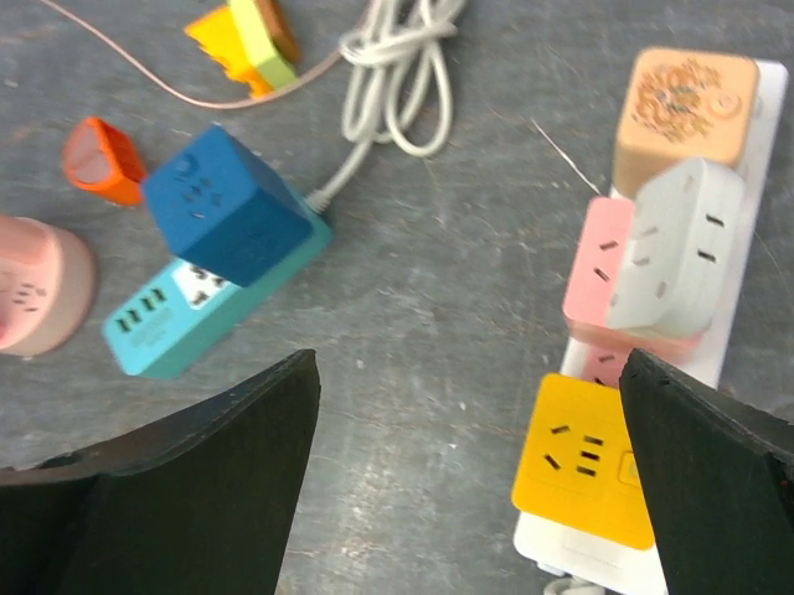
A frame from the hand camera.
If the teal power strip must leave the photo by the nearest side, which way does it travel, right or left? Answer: left
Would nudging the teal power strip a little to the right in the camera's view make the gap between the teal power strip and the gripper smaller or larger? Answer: smaller
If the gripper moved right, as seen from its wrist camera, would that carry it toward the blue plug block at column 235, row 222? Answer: no
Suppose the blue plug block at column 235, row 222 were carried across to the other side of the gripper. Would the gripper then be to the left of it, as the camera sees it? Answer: yes
